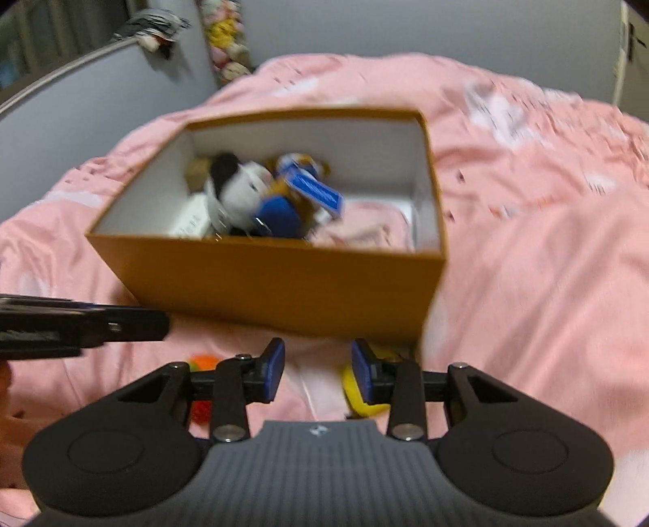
Weighing the spot at pixel column 484, row 314 against the spot at pixel column 175, row 323 for camera distance, the nearer is the spot at pixel column 484, row 314.
The range offset of the spot at pixel column 293, row 141 beyond the spot at pixel column 147, row 330 is 7.8 inches.
The scene depth at the spot at pixel column 217, row 315 is 10.7 inches.
Going straight from the spot at pixel column 484, row 314 to the spot at pixel column 167, row 63 covers 80.1 inches.
In the comparison between the spot at pixel column 167, row 63 and the spot at pixel column 164, row 130, the closer to the camera is the spot at pixel column 164, row 130.
